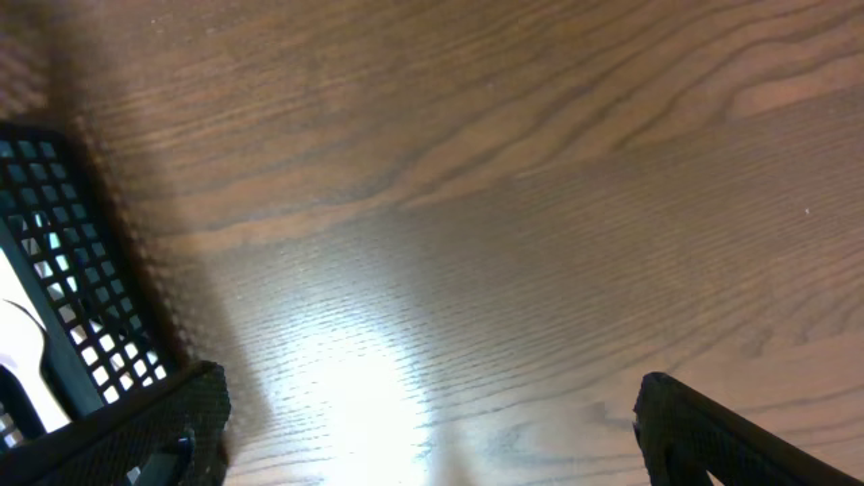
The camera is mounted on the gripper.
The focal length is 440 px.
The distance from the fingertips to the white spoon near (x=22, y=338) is 32.7 centimetres.
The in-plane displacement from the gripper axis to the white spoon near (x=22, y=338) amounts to 26.6 centimetres left and 10.4 centimetres down.
